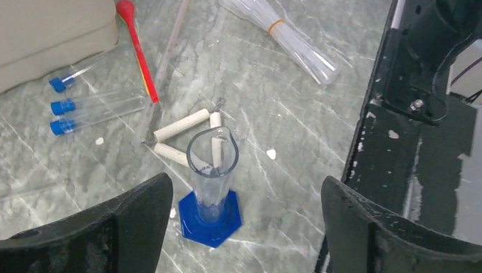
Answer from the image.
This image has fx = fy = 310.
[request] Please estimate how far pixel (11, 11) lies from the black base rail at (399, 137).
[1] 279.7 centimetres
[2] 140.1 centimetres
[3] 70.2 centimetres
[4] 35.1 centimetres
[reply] 4
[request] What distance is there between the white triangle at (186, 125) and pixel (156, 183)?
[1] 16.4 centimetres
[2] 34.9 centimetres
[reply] 1
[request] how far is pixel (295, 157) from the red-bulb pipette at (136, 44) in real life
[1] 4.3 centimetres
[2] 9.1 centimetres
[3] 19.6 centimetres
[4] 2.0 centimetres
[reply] 3
